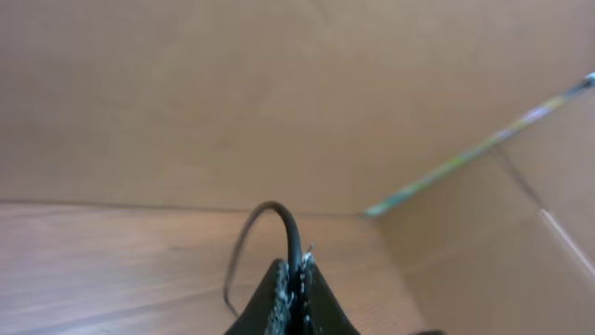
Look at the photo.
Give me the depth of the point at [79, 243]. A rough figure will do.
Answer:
About 42 cm from the camera.
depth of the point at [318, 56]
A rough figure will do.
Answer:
It's about 39 cm away.
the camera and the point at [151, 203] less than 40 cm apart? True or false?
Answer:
False.
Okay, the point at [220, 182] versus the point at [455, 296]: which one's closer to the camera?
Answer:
The point at [220, 182] is the nearer one.
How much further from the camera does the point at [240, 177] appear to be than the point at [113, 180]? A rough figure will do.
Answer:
About 12 cm further away.
